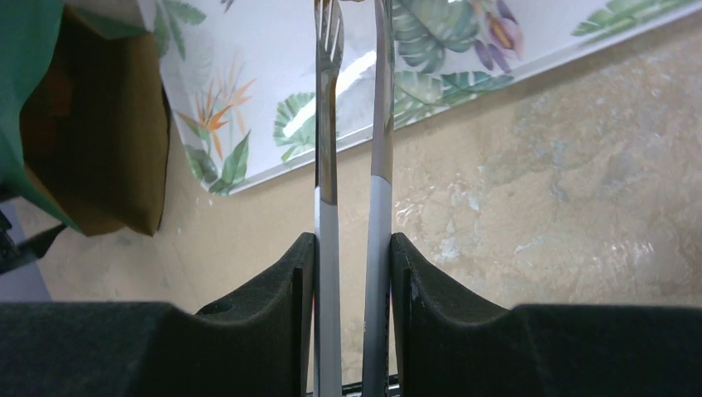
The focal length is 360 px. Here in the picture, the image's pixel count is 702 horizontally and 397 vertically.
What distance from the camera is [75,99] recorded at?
18.71 inches

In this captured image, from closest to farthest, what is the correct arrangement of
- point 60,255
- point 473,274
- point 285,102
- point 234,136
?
point 473,274 < point 285,102 < point 234,136 < point 60,255

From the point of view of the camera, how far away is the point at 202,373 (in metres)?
0.05

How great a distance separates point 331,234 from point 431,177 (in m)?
0.15

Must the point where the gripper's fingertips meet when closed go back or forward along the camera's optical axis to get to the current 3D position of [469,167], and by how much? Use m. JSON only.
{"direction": "forward", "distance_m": 0.112}

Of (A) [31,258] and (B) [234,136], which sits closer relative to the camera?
(B) [234,136]

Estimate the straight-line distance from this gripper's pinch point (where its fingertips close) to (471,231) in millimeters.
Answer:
147

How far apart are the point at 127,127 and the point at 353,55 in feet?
1.06

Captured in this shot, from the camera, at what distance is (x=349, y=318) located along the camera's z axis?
0.33 meters

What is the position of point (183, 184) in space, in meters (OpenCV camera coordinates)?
(-0.202, -0.021, 0.412)

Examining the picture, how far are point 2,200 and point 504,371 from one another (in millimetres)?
626

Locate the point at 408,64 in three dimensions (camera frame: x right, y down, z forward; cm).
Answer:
(3.8, -10.2, 26.3)

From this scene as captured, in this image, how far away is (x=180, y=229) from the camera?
42.8 cm

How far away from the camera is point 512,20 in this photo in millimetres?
228

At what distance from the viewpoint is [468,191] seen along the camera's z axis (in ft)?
0.87

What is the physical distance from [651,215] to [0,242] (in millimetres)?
642

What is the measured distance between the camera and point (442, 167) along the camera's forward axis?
271 mm

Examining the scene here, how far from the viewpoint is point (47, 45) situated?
0.29 meters

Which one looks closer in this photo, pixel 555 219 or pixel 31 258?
pixel 555 219

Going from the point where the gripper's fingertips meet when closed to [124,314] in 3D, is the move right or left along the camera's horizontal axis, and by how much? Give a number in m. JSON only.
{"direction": "left", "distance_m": 0.021}

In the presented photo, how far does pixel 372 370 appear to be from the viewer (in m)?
0.13

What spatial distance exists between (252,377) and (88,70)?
0.54 metres

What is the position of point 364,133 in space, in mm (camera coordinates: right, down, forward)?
(6, -56, 290)

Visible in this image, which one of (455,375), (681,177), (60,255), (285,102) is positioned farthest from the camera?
(60,255)

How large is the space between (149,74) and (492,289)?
0.42m

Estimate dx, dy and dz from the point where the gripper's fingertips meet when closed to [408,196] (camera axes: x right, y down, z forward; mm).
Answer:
(42, -21, 137)
